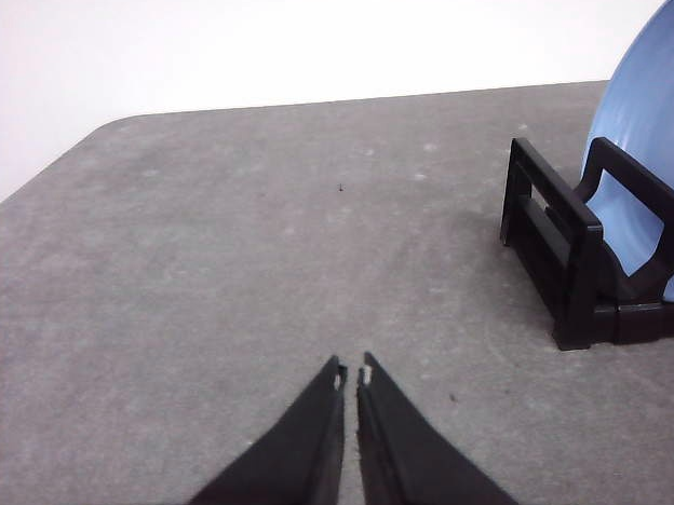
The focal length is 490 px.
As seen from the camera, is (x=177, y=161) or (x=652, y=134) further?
(x=177, y=161)

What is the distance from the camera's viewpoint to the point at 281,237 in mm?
402

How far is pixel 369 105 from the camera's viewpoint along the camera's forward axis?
67.0 centimetres

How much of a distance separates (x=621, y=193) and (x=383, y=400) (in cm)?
29.6

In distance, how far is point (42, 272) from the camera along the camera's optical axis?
39.4 centimetres

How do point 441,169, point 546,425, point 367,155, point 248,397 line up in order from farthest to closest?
1. point 367,155
2. point 441,169
3. point 248,397
4. point 546,425

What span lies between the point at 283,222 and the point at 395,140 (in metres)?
0.200

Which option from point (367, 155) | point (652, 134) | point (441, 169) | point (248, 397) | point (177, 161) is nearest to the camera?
point (248, 397)

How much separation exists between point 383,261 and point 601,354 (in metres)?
0.153

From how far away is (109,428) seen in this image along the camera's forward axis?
260 millimetres

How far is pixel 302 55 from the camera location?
0.671 m

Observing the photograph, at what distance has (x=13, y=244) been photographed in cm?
43.9

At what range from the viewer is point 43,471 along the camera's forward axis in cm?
24.3

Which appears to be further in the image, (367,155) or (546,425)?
(367,155)

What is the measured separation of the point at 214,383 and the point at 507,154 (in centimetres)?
36.5

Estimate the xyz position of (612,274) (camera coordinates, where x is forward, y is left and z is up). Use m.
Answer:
(0.264, -0.150, -0.012)

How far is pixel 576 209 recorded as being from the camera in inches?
9.50

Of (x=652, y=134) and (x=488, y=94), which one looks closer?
(x=652, y=134)

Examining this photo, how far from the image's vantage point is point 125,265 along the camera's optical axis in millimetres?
390

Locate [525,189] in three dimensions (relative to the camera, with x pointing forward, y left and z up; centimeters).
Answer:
(33.2, -12.8, 4.3)

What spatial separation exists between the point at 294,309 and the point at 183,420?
3.83 inches

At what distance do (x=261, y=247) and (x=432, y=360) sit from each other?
0.177 meters

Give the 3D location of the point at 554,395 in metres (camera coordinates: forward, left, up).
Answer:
(0.246, -0.110, -0.072)
